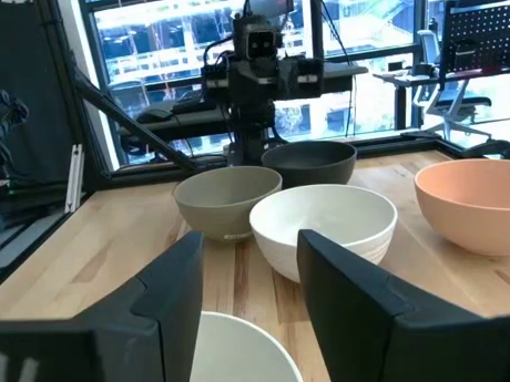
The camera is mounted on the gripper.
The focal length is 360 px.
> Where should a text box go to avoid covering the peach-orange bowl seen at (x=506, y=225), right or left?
left
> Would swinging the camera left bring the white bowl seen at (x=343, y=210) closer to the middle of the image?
no
